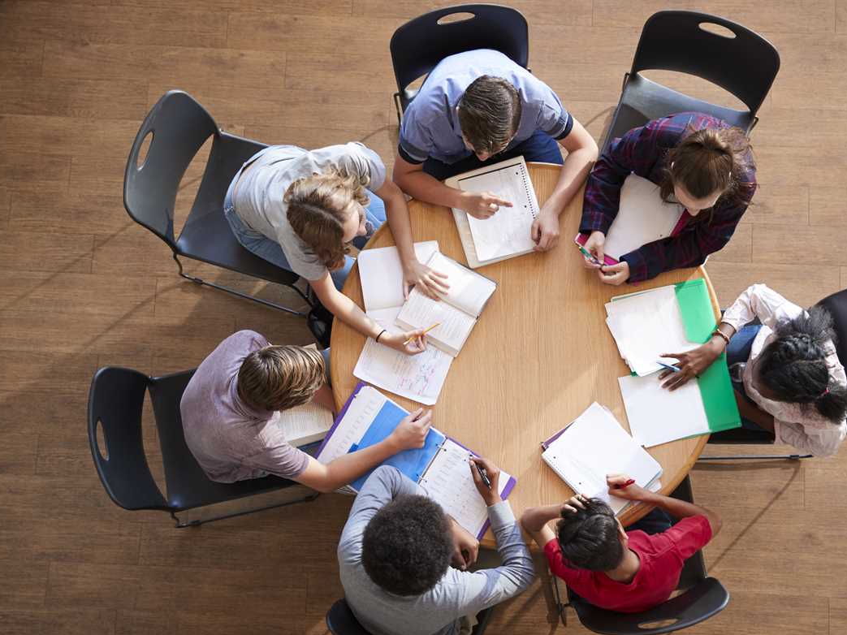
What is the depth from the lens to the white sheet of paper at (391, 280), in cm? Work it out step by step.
Opposite edges: (356, 262), (437, 251)
Real size parallel to the image plane ≈ 24.9 cm
Size in pixels = √((437 - 356)² + (262 - 251)²) = 82 px
Focal length ≈ 720 px
Distance = focal length · real size / size in pixels = 720 · 24.9 / 82 = 218.6 cm
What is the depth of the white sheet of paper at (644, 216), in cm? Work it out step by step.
Opposite edges: (652, 182), (614, 259)
Real size parallel to the image plane ≈ 26.3 cm
Size in pixels = √((652 - 614)² + (259 - 182)²) = 86 px
Distance = focal length · real size / size in pixels = 720 · 26.3 / 86 = 220.2 cm
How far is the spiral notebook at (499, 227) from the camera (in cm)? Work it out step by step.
Opposite edges: (483, 167), (511, 258)
Real size parallel to the image plane ≈ 29.2 cm
Size in pixels = √((511 - 483)² + (258 - 167)²) = 95 px
Distance = focal length · real size / size in pixels = 720 · 29.2 / 95 = 221.3 cm
